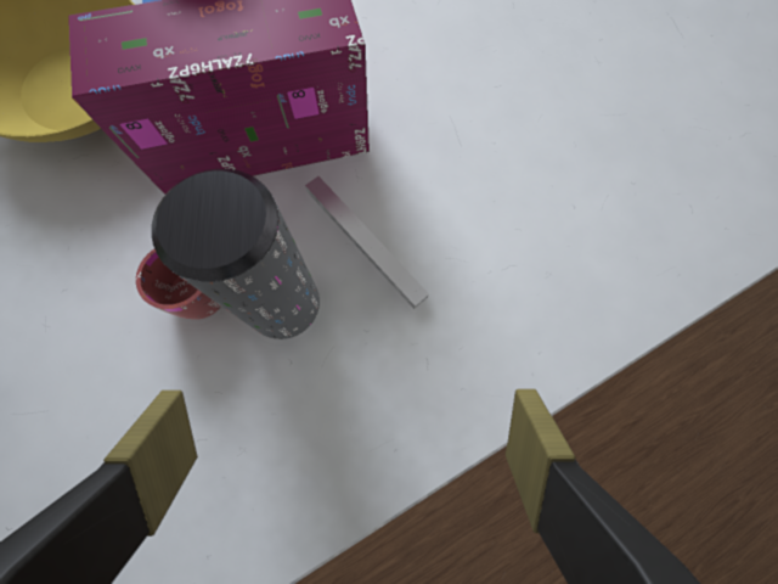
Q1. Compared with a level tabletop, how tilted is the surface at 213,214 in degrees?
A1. 0

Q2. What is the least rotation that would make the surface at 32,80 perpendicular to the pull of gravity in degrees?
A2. 1

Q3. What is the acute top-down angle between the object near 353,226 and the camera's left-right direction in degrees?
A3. 49

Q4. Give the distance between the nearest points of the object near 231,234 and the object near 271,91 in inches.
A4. 3.4

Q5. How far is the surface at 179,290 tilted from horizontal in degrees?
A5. 1

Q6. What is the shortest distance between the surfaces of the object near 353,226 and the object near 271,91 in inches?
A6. 0.7

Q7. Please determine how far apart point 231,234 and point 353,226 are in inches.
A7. 5.8

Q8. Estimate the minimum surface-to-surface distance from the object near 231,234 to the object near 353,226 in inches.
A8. 1.7

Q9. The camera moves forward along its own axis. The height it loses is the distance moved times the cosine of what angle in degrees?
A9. 17

